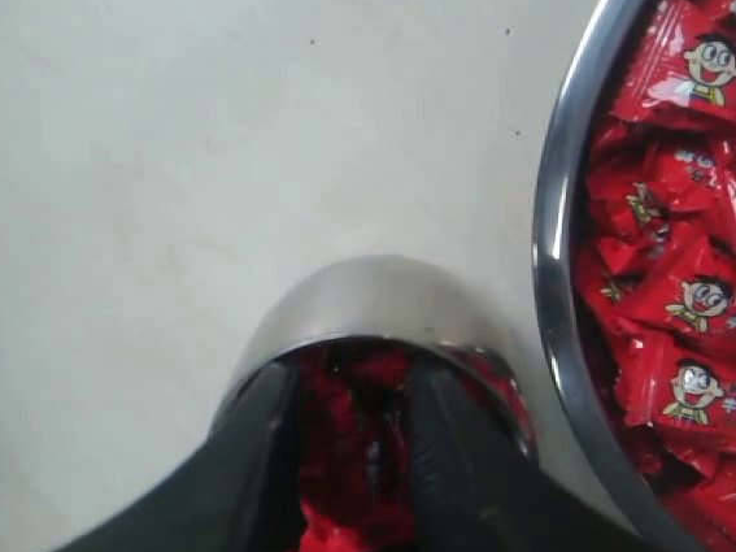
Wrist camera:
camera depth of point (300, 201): 20.1 cm
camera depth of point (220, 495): 7.5 cm
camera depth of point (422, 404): 10.5 cm
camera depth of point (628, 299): 16.8 cm
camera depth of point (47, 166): 20.7 cm
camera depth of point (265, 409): 9.6 cm
